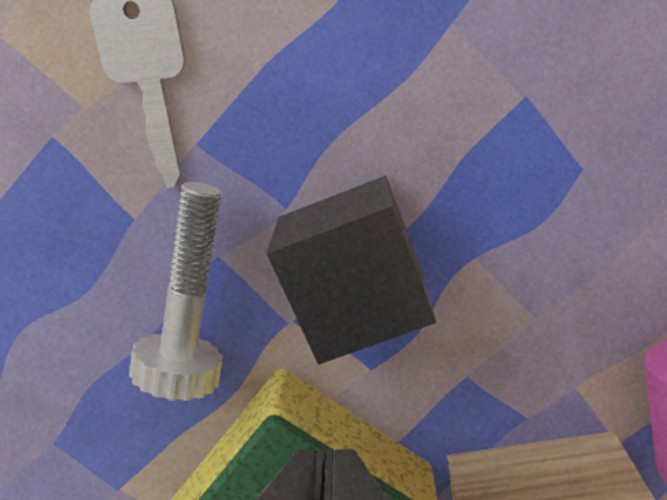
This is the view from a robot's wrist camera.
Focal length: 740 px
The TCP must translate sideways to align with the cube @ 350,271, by 7 millimeters to the right.
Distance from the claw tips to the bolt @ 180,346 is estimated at 50 millimeters.
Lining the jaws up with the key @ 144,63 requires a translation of 43 millimeters to the left and 95 millimeters up.
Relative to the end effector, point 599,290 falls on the right.
